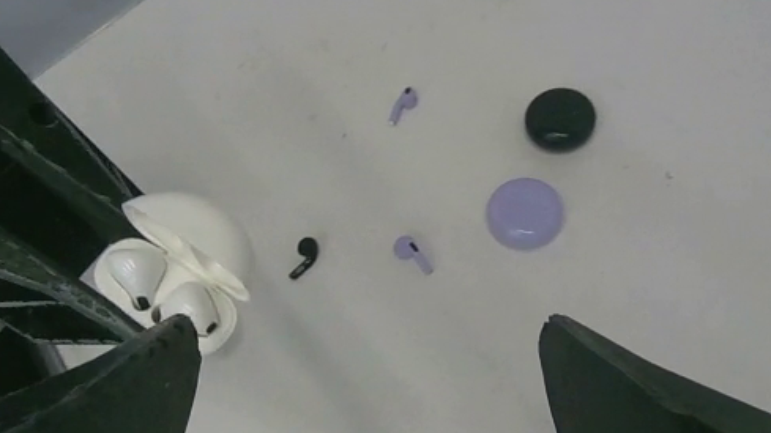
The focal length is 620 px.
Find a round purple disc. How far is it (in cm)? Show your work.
Location: (525, 207)
Opposite edges: (486, 214), (563, 214)
Size in pixels = 563 − 486 = 77 px
Real size ≈ 5.0 cm
Depth = focal length × real size / size in pixels = 620 × 5.0 / 77 = 40.3 cm
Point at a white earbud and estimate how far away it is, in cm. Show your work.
Location: (137, 270)
Opposite edges: (121, 286), (165, 255)
Size in pixels = √((165 − 121)² + (286 − 255)²) = 54 px
Real size ≈ 1.5 cm
Depth = focal length × real size / size in pixels = 620 × 1.5 / 54 = 17.2 cm
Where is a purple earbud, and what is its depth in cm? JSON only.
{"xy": [407, 249], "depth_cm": 41.6}
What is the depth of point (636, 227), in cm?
39.9
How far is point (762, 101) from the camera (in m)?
0.417
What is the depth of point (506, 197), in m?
0.408
